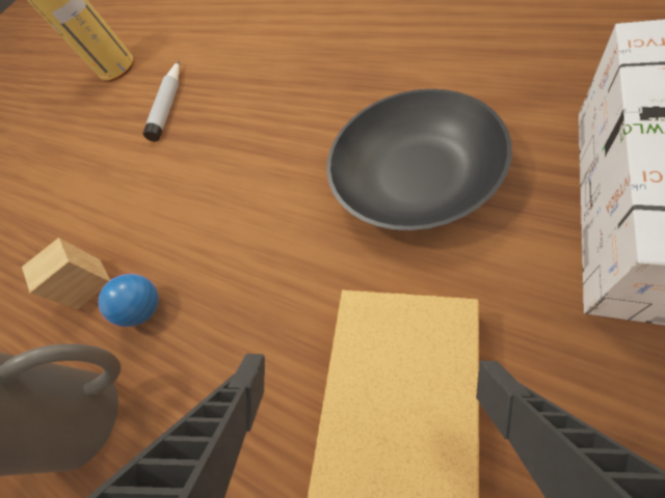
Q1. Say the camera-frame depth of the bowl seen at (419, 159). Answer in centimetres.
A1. Approximately 29.4 cm.

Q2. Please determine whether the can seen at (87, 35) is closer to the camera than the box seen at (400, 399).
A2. No

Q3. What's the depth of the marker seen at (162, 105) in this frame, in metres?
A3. It's 0.411 m away.

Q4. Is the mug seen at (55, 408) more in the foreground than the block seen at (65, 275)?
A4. Yes

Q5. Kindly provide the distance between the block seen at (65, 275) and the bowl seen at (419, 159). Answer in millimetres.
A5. ~300 mm

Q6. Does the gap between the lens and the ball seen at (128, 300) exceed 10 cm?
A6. Yes

